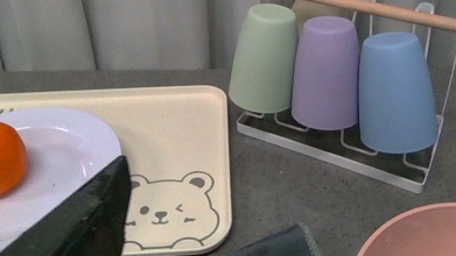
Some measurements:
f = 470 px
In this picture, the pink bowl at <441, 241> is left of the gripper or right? right
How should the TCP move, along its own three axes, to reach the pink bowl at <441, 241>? right by 13.7 cm / down by 23.5 cm / forward by 17.0 cm
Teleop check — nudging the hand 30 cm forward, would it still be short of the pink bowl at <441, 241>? no
